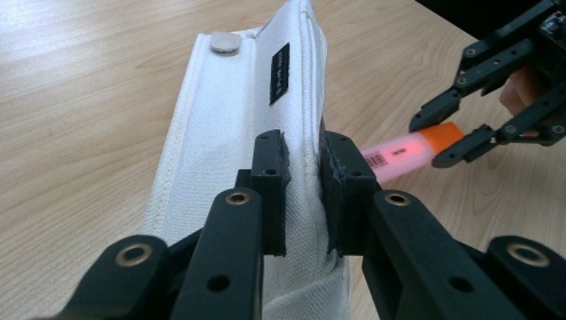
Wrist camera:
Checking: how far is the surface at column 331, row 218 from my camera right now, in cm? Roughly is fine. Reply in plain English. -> From the viewpoint of this photo, the surface at column 331, row 218 is 9 centimetres away.
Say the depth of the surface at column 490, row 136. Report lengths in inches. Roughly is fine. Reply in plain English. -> In camera coordinates, the surface at column 490, row 136 has a depth of 7 inches.
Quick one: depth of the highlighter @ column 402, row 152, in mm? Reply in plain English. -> In camera coordinates, the highlighter @ column 402, row 152 has a depth of 193 millimetres.
